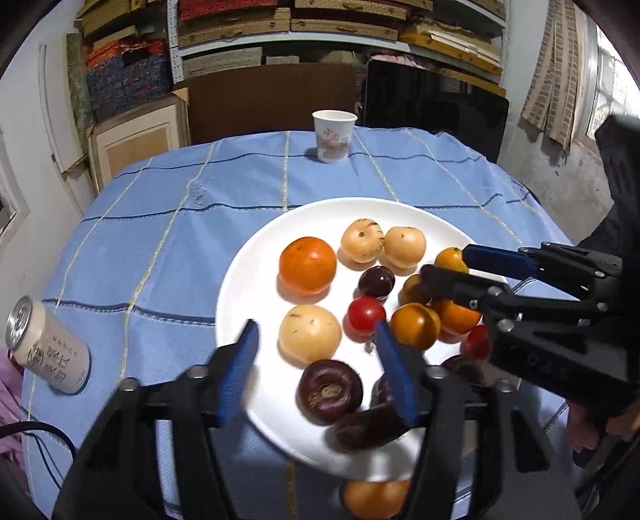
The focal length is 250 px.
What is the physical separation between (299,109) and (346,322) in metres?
1.149

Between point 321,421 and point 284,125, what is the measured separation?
3.989 feet

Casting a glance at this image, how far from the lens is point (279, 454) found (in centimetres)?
12.8

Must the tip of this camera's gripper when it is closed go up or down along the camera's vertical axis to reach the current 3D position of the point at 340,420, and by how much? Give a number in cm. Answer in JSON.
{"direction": "down", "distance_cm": 5.0}

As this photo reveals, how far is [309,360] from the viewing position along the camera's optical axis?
152 mm

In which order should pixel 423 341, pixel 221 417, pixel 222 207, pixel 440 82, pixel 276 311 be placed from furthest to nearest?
pixel 440 82, pixel 222 207, pixel 276 311, pixel 423 341, pixel 221 417

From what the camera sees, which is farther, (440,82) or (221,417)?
(440,82)

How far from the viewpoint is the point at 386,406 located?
0.109 m

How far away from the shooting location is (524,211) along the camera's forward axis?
327mm

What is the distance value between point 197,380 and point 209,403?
0.035ft

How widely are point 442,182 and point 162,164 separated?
0.546m

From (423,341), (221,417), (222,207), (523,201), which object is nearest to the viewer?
(221,417)

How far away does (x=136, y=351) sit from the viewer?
0.164m

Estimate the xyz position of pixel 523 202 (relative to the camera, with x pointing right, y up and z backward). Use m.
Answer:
(0.409, 0.121, -0.346)

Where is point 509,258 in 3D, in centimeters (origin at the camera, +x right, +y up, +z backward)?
(12.6, 0.4, -12.5)

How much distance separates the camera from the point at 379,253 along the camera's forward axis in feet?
0.711

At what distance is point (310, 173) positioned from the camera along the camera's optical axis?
37.1cm

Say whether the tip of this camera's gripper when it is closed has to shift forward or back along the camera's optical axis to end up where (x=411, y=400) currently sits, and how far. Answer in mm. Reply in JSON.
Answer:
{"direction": "back", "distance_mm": 65}

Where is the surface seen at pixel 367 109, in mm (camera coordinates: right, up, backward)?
(244, 747, -1005)

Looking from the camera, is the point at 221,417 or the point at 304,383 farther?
the point at 304,383

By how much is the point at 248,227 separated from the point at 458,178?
0.390m

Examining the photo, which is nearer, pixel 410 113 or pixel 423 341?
pixel 423 341

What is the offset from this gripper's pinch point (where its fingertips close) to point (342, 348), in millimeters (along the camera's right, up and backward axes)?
(20, -29, -47)

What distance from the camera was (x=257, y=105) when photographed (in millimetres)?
967

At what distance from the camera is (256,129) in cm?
104.0

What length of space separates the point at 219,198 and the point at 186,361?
0.229 metres

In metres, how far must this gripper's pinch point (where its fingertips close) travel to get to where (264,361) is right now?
0.059
